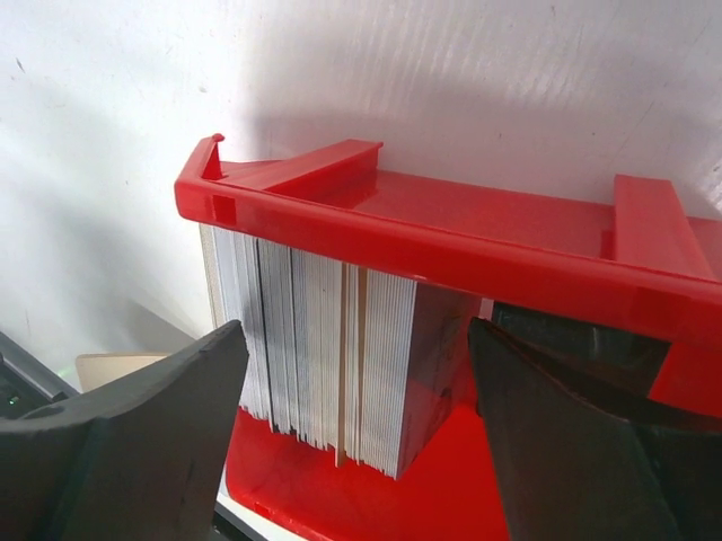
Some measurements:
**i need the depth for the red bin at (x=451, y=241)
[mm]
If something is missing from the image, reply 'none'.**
76

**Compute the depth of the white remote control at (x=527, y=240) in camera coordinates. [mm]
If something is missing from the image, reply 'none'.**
none

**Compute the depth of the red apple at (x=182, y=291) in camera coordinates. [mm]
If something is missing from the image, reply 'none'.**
none

